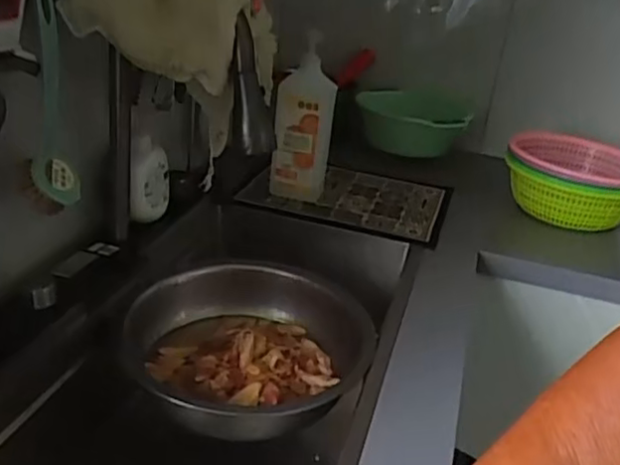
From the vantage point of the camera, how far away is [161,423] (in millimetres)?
885

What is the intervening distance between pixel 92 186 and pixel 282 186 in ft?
1.237

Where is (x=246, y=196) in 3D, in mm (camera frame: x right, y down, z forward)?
(-119, -68, 1251)

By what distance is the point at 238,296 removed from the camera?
40.40 inches

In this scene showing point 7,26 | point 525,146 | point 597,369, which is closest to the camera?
point 597,369

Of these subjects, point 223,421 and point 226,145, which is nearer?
point 223,421

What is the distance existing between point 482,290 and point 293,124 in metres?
0.436

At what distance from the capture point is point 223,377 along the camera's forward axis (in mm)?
872

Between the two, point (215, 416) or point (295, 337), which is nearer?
point (215, 416)

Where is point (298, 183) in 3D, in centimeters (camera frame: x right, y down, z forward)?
(-2.1, -8.9, 120.4)

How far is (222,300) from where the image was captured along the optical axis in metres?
1.022

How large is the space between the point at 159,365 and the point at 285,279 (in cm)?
22.9

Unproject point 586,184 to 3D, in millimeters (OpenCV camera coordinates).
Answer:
(492, -86, 1180)

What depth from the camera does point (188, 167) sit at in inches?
45.70

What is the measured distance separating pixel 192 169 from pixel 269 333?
35.3cm

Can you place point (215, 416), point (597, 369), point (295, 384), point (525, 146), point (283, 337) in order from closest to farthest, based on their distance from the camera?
point (597, 369), point (215, 416), point (295, 384), point (283, 337), point (525, 146)

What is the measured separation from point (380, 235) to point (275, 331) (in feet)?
0.856

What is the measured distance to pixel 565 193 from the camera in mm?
1182

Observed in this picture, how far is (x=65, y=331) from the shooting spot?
2.638 feet

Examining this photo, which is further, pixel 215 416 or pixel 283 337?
pixel 283 337

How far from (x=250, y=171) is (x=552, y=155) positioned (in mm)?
606

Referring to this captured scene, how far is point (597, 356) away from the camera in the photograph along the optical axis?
35.7 centimetres

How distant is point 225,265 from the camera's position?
1.026 m
